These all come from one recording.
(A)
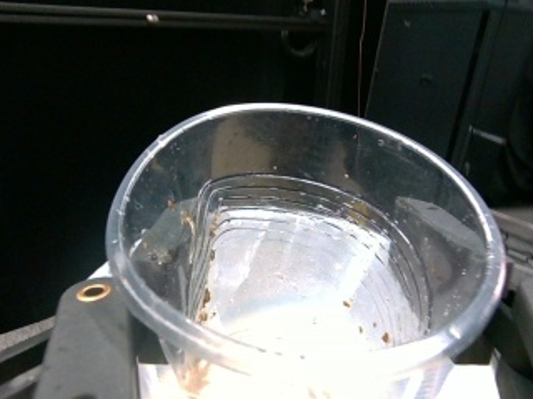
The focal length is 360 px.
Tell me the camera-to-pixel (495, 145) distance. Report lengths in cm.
Maybe 145 centimeters.
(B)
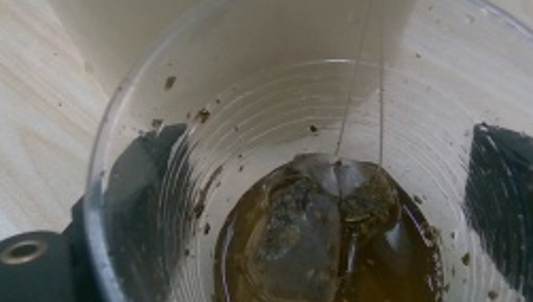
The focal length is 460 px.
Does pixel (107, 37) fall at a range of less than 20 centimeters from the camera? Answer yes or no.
yes
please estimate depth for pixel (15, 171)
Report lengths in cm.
Roughly 17 centimeters.
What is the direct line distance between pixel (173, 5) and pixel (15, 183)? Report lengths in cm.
Roughly 12 centimeters.
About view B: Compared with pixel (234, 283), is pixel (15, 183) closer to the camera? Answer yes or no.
no
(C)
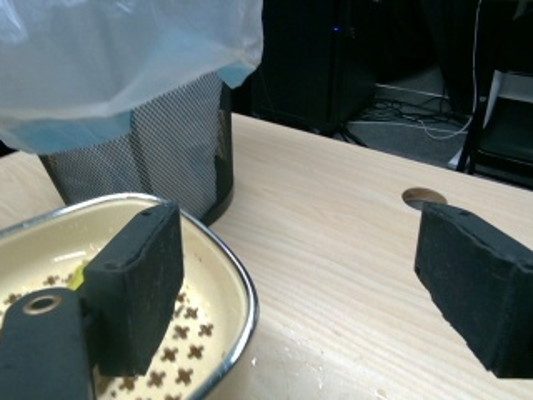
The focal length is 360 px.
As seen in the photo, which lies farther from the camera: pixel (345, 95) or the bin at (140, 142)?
Pixel (345, 95) sits farther back.
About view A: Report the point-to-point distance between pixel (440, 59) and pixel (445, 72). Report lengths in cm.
approx 5 centimeters
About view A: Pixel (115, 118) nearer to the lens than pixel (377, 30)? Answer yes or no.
yes
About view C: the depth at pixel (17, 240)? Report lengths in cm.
Roughly 19 centimeters from the viewpoint.
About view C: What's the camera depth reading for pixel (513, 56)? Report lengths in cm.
Somewhere near 85 centimeters.
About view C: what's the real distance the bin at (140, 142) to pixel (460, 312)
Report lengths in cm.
About 27 centimeters.
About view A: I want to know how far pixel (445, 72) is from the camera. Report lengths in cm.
137 centimeters, roughly.
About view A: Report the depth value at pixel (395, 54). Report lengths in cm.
Somewhere near 145 centimeters.
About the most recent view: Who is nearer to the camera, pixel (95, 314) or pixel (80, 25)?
Pixel (95, 314) is nearer.
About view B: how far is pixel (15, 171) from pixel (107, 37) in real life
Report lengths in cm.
The distance is about 8 centimeters.
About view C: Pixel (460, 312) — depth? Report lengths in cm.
Roughly 8 centimeters from the viewpoint.
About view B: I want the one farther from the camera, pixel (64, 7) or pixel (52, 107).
The farther one is pixel (52, 107).
